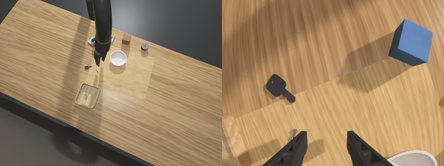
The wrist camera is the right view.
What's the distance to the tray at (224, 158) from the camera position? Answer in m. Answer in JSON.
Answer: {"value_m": 0.16}
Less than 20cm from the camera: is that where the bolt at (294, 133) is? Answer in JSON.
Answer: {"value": true}
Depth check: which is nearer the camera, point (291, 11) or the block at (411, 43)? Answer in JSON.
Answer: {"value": "block at (411, 43)"}
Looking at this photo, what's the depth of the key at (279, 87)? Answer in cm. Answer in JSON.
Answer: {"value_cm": 15}
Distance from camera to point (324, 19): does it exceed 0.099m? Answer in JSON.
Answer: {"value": true}
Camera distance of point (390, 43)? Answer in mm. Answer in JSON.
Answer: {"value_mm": 139}
